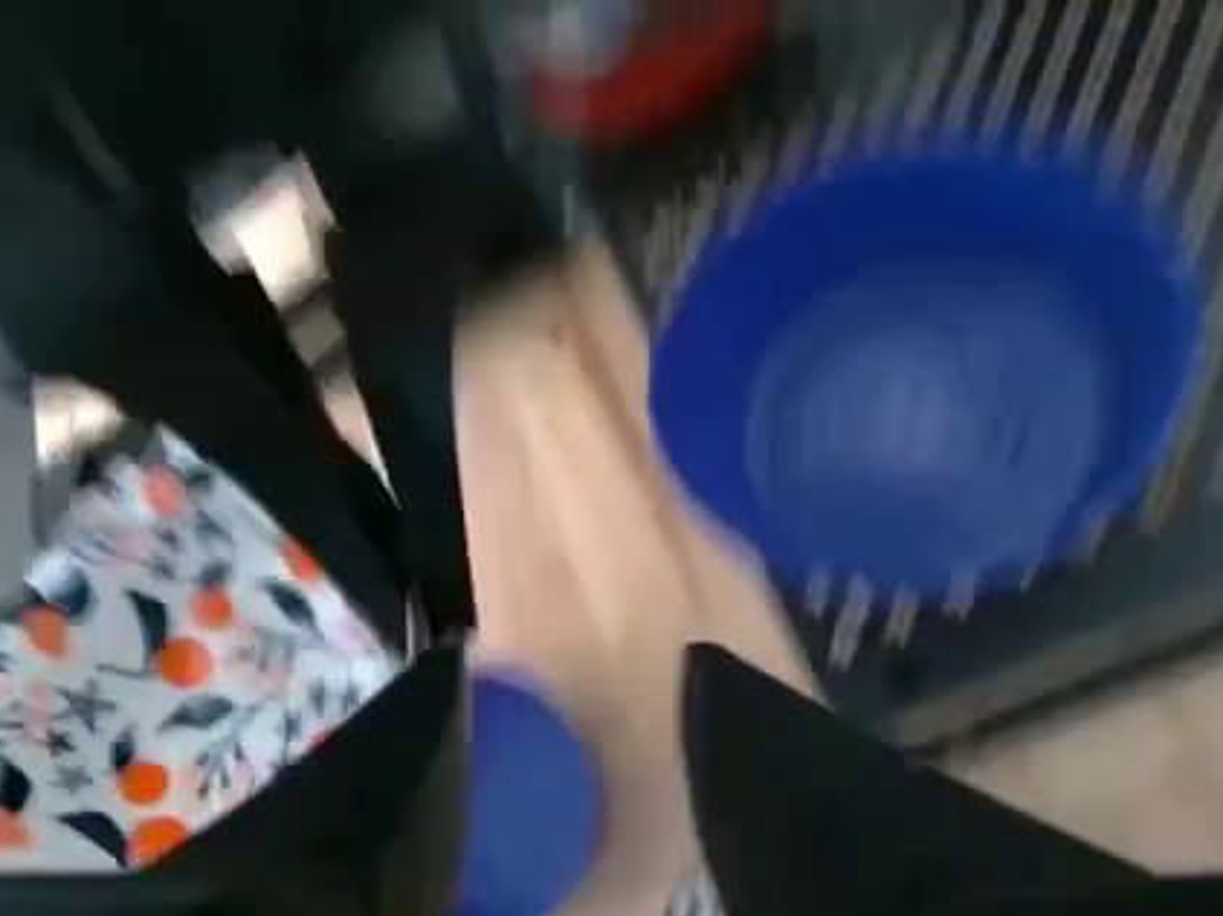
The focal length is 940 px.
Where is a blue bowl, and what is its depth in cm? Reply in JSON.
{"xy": [928, 349], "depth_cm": 25.8}
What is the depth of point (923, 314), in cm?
26.0
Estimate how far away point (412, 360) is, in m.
0.13
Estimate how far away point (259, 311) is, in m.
0.13
